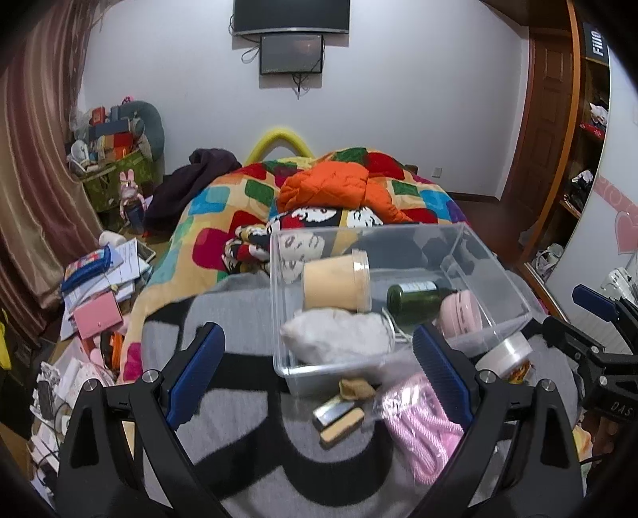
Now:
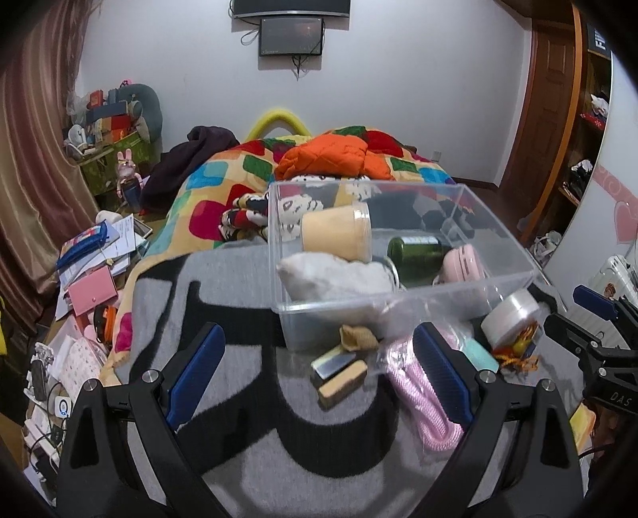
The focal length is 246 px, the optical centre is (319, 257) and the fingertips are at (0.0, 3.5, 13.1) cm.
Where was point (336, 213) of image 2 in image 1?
[337, 264]
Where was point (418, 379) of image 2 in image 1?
[411, 423]
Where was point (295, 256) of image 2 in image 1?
[297, 318]
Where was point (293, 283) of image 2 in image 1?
[296, 346]
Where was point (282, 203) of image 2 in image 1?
[284, 240]
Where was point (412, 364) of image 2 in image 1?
[406, 410]
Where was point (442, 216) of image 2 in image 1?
[443, 247]
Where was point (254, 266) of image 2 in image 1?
[258, 312]
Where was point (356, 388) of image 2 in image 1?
[355, 430]
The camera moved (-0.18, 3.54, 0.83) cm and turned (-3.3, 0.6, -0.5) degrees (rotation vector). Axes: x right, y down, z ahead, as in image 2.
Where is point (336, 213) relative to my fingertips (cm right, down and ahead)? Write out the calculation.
In image 1: (337, 264)
Lens distortion: small
Corrected for the turn = (337, 264) rotated by (3.3, -0.6, 0.5) degrees = (334, 250)
Disparity in y = 250 - 213 = 37 px
Pixels from centre = 250 - 257 = -7 px
Depth = (focal length * move down - pixels from centre * move ahead) / disparity = (246 * 3.54 - (-7) * 0.83) / 37 = (870.84 - (-5.81)) / 37 = 876.65 / 37 = 23.7 cm
Right of the camera = (x - centre x) * depth / focal length = (336 - 319) * 23.7 / 246 = 1.6 cm
Down from the camera = (y - centre y) * depth / focal length = (213 - 257) * 23.7 / 246 = -4.2 cm
Offset = (right, down, depth) - fingertips = (1.6, -4.2, 23.7) - (0.0, 3.5, 13.1) = (1.6, -7.7, 10.6) cm
Between the fingers? no
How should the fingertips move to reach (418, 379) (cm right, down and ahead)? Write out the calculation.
In image 1: (411, 423)
Lens distortion: too large to triangulate
Depth ~ 15.6 cm
Right of the camera ~ 7.4 cm
Down from the camera ~ 9.1 cm
Offset = (right, down, depth) - fingertips = (7.4, 9.1, 15.6) - (0.0, 3.5, 13.1) = (7.4, 5.6, 2.5) cm
Between the fingers? no
